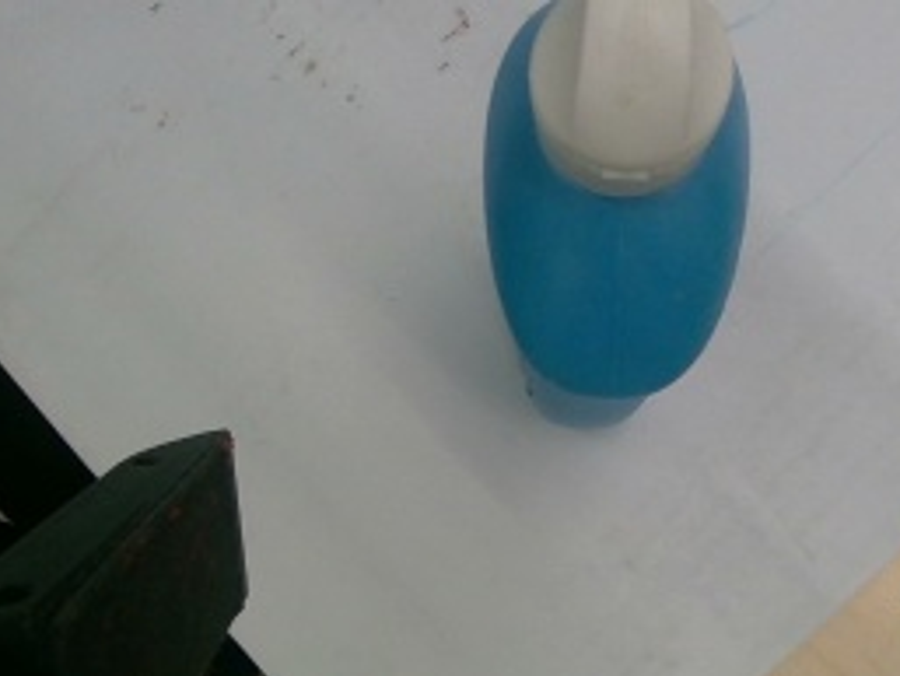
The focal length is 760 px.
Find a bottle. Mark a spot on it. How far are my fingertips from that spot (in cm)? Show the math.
Where the fingertips would meet: pixel (563, 463), depth ~ 11.2 cm
Bottle: pixel (618, 246), depth ~ 14.2 cm
Forward = object depth - fingertip depth = 14.2 - 11.2 = 3.0 cm
Right of the fingertips ~ 1.3 cm
Down from the fingertips ~ -3.9 cm
Total distance = sqrt(forward**2 + right**2 + down**2) = sqrt(3.0**2 + 1.3**2 + (-3.9)**2) = 5.1 cm
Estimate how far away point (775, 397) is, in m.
0.302
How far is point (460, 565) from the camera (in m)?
0.307
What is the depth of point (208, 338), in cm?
32.1
